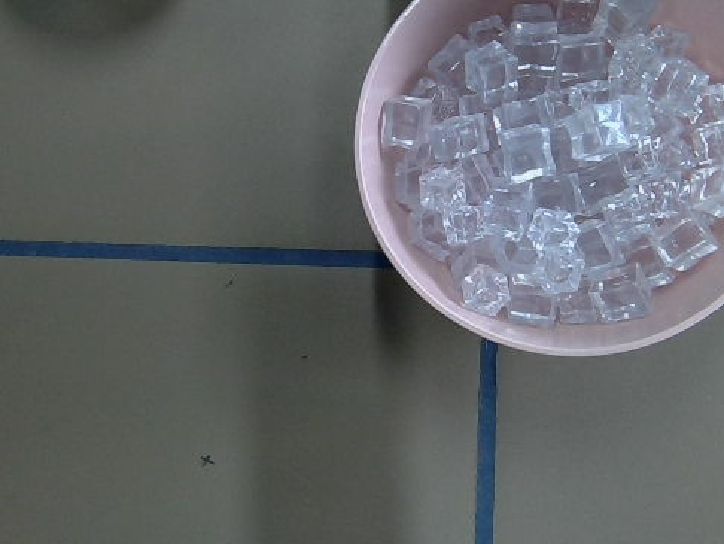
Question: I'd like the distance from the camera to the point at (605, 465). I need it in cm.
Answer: 39.7 cm.

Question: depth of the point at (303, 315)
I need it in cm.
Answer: 42.5 cm.

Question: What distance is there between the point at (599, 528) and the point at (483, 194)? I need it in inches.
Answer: 8.0 in.

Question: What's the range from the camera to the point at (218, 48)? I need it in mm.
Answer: 445 mm.

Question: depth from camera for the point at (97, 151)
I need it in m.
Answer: 0.450 m.

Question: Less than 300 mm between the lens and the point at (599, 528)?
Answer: No.

